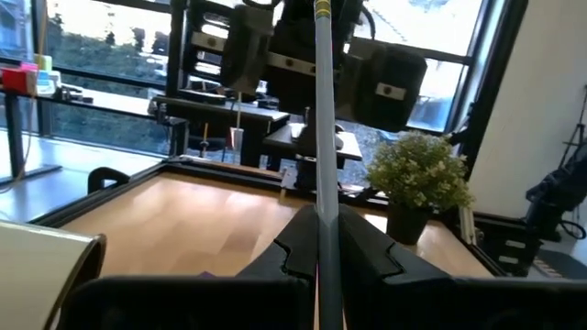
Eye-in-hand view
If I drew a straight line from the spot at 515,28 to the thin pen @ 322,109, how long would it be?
72.6 cm.
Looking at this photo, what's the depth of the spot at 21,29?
317.9 cm.
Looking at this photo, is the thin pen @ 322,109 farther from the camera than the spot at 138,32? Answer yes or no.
No.
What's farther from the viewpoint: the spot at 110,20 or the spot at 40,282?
The spot at 110,20.
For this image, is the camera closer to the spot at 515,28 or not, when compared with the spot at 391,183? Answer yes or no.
No.
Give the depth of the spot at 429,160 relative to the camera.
51.2 cm.
